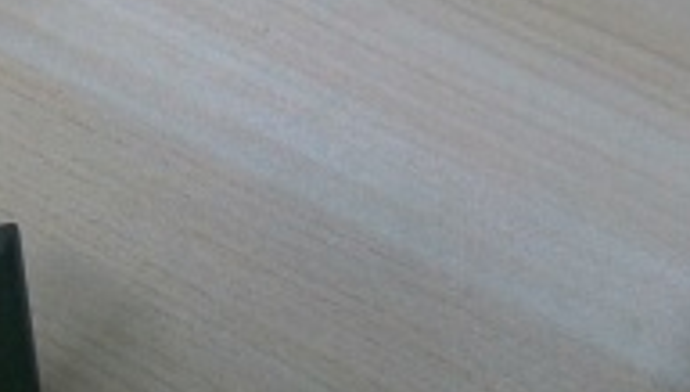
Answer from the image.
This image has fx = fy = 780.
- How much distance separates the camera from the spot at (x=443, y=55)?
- Roughly 121 millimetres.
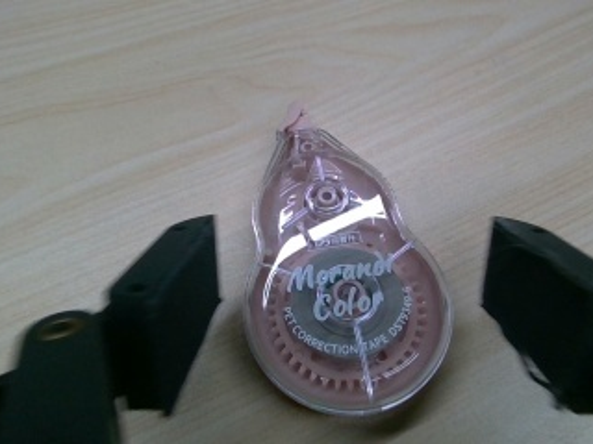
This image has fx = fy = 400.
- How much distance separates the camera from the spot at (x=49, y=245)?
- Roughly 123 millimetres.
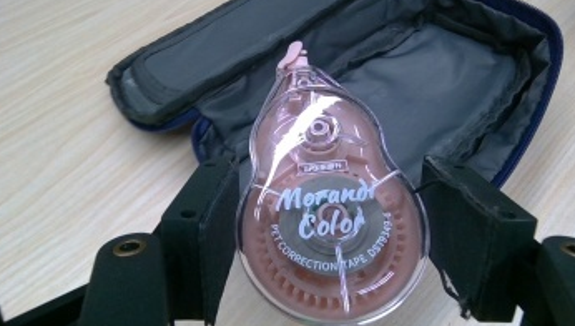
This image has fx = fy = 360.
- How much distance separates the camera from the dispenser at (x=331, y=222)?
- Roughly 77 millimetres.
